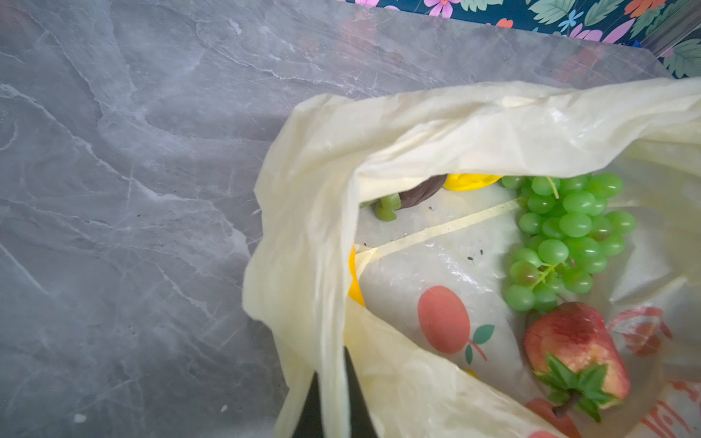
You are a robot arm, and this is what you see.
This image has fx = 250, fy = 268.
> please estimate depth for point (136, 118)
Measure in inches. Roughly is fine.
8 in
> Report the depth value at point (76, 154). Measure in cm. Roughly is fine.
18 cm
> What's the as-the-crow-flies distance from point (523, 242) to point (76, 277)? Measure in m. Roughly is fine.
0.33 m
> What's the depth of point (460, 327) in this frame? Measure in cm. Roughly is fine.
18 cm
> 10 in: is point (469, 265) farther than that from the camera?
nope
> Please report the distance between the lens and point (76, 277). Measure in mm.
148 mm
